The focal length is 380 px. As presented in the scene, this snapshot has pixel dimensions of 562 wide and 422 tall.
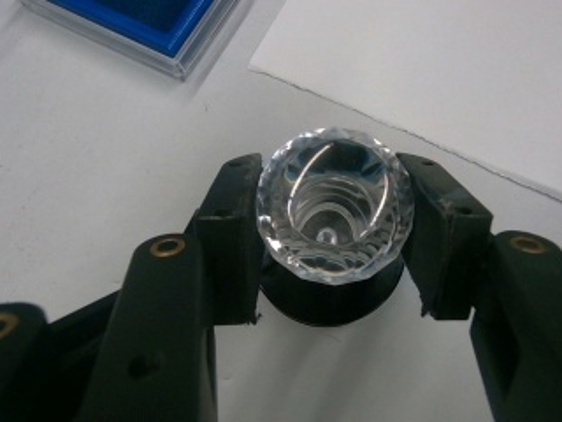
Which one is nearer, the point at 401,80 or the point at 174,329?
the point at 174,329

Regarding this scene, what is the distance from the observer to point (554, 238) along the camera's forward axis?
0.14 meters

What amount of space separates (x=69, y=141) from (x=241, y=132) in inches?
2.87

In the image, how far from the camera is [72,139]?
167mm

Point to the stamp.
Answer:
(336,211)

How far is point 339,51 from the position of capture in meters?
0.17

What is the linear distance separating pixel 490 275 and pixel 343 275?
3.1cm

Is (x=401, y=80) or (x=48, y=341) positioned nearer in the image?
(x=48, y=341)

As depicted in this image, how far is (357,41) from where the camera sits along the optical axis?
0.558ft

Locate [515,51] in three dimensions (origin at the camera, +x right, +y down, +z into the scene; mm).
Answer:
(106, -72, 164)

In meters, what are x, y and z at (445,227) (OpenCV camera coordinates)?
(0.034, 0.003, 0.077)

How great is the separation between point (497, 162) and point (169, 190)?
0.14 m

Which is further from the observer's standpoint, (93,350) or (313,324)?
(313,324)

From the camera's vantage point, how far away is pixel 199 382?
51 mm

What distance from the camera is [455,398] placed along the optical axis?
13.2 centimetres

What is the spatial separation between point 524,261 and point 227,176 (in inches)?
2.74

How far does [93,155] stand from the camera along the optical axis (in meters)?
0.17

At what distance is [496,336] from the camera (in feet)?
0.23
